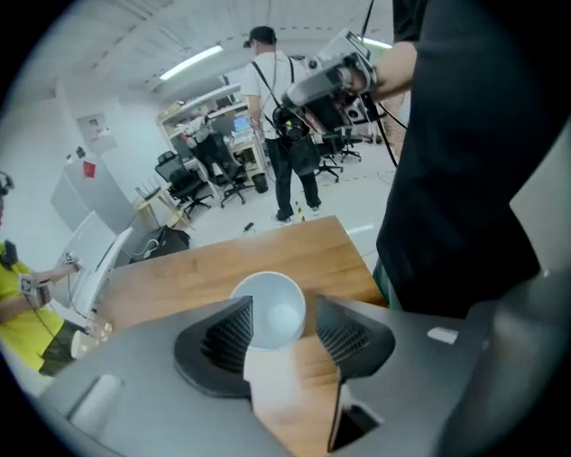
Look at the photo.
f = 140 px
### How far does pixel <337, 135> lie from the point of view of this shot?
Depth: 1.54 m.

### How far does pixel <160, 249> lie from the point of view of this shot?
Depth: 0.94 m.

### How far does pixel <384, 147> lie from the point of view of this shot?
Depth: 2.80 m.

### How far does pixel <217, 198> lie from the point of view of this shot?
Depth: 2.36 m.

### How far does pixel <400, 140> lie from the point of view of this shot?
Depth: 2.27 m.

### How far does pixel <342, 143> lie from the point of view of this shot?
Depth: 1.73 m.

